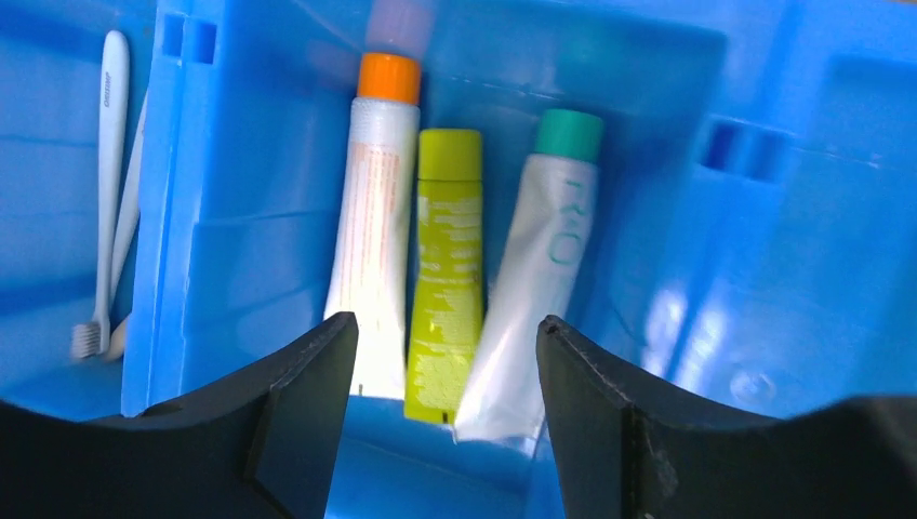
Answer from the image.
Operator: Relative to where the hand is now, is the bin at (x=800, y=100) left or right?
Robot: That's right.
